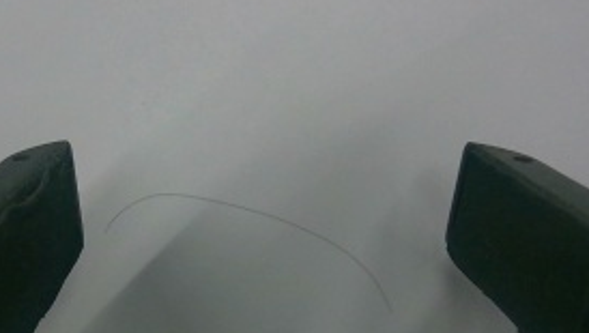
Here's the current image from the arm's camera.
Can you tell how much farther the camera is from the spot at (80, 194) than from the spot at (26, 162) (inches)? About 1.5 inches
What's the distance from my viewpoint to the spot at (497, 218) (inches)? About 3.4 inches
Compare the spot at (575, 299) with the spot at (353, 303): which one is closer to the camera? The spot at (575, 299)
